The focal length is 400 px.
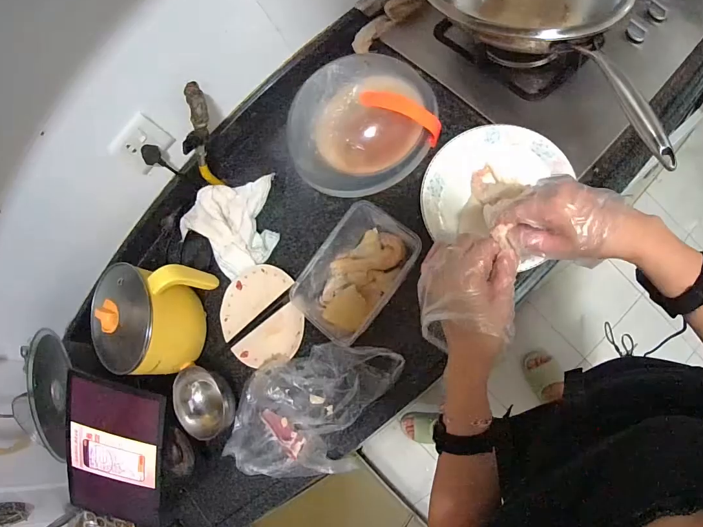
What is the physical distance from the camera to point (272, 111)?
2.127 ft

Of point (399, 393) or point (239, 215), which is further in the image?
point (239, 215)

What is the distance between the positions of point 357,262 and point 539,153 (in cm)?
28.9

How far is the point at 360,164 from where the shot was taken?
1.959 ft

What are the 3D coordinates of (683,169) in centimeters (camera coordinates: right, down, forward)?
(123.0, -33.7, 106.9)

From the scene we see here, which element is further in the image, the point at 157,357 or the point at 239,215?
the point at 239,215

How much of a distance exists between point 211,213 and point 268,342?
238 millimetres

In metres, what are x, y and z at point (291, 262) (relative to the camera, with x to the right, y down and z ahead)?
(-0.092, -0.001, 0.606)

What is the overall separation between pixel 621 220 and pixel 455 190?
10.47 inches

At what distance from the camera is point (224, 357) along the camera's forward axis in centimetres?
61.9

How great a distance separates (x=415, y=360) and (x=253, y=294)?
26.6cm

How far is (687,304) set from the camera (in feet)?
0.860

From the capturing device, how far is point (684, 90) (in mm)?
433

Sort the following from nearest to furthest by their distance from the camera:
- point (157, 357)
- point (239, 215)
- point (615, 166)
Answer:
1. point (615, 166)
2. point (157, 357)
3. point (239, 215)

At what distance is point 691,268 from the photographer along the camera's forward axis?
0.253 metres

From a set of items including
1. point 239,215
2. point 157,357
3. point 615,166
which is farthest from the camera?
point 239,215

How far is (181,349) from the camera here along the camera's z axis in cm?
58.9

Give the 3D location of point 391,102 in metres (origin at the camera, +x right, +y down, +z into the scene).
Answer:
(0.051, -0.223, 0.517)

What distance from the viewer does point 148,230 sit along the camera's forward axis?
689mm

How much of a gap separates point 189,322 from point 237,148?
0.314 metres

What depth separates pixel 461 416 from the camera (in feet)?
1.120

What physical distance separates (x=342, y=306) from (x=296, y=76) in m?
0.403
